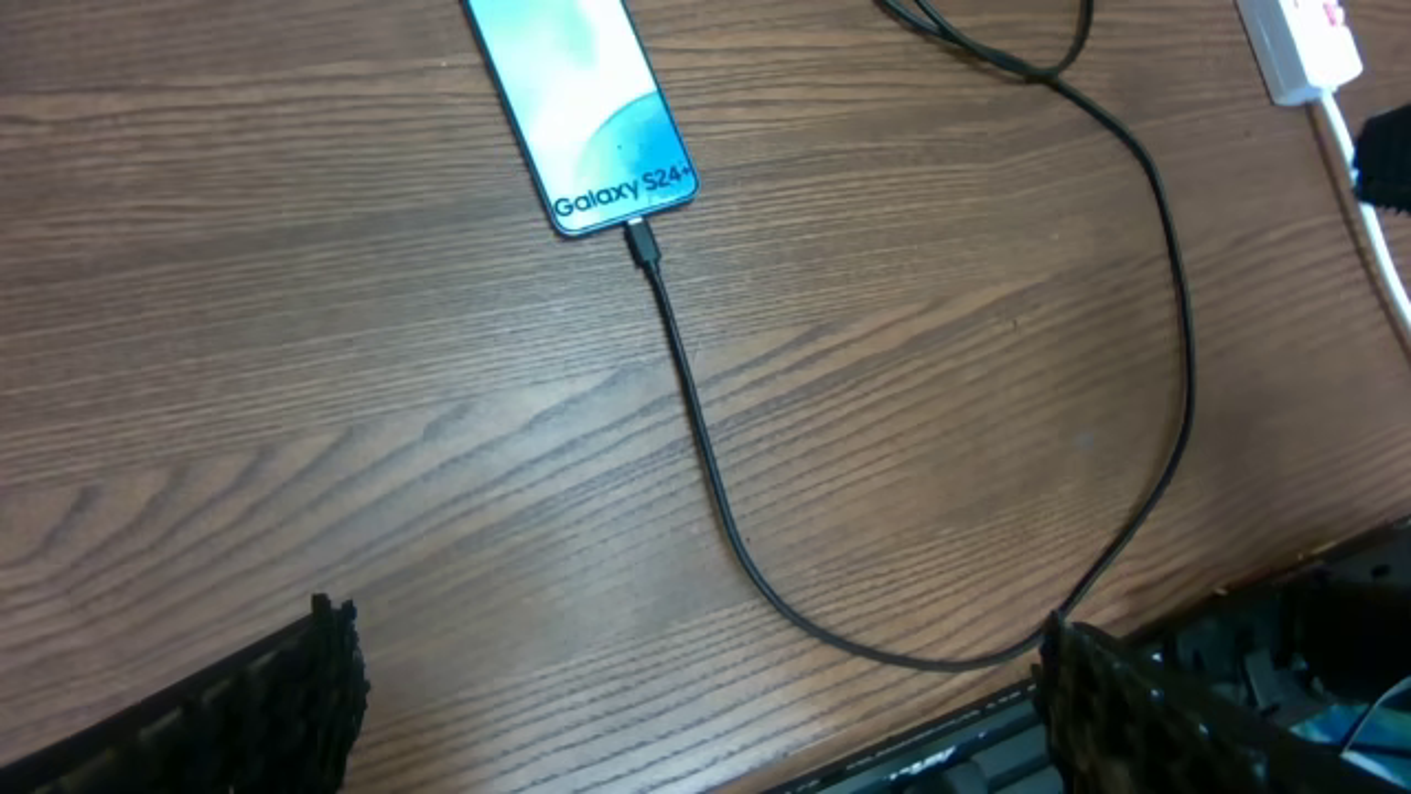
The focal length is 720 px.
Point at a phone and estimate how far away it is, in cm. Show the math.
Location: (589, 113)
Edges: (515, 125), (650, 71)
Span in the image = √((650 - 515)² + (125 - 71)²) = 145 px
Actual span ≈ 7.2 cm
Depth = focal length · actual span / span in the image = 720 · 7.2 / 145 = 35.8 cm
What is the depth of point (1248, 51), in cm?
48.7
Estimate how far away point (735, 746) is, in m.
0.322
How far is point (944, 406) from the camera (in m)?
0.379
